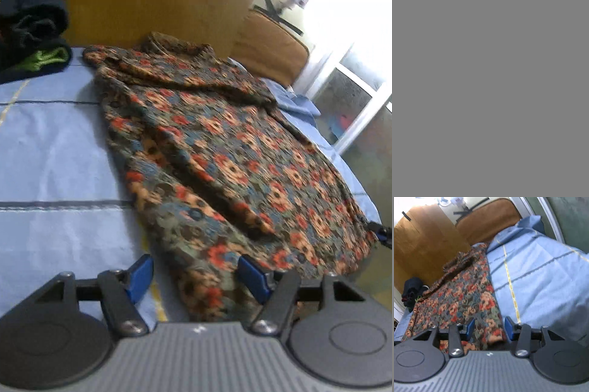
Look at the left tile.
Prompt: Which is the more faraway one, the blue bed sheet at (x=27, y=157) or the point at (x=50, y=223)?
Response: The blue bed sheet at (x=27, y=157).

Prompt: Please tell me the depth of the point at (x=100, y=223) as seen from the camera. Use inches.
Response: 6.0 in.

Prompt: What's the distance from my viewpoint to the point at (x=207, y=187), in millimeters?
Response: 198 mm.

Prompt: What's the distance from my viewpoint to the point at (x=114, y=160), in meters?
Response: 0.199 m.

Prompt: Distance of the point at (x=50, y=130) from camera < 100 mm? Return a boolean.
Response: False

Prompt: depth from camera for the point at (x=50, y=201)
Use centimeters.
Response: 14.5 cm.

